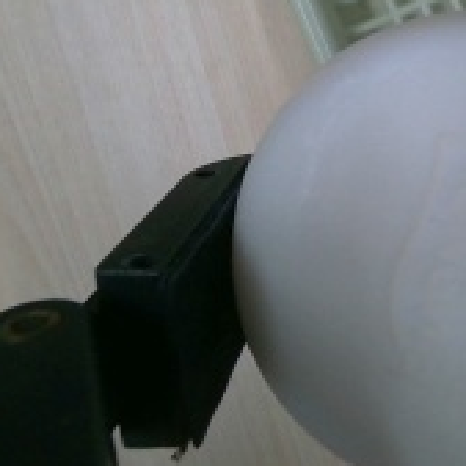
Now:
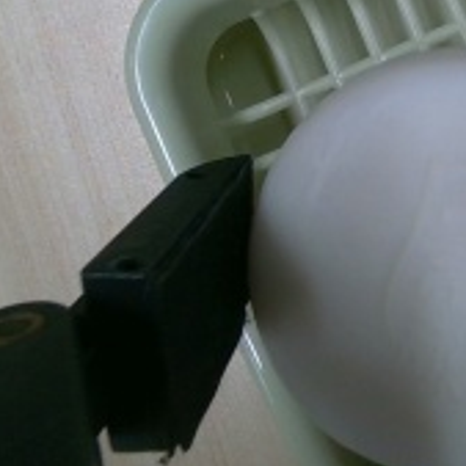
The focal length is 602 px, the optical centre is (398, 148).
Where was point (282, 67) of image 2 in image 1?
out of view
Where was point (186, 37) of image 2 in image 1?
out of view
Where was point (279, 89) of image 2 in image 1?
out of view
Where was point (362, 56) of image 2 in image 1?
out of view
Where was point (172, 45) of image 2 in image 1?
out of view
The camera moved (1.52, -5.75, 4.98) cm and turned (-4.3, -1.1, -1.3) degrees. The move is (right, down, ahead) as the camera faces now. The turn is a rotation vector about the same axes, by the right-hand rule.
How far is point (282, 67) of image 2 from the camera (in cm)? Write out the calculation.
Same point in image 1: out of view, so can't triangulate
Estimated depth ≈ 11.5 cm
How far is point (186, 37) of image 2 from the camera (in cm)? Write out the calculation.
Same point in image 1: out of view, so can't triangulate
Estimated depth ≈ 10.2 cm
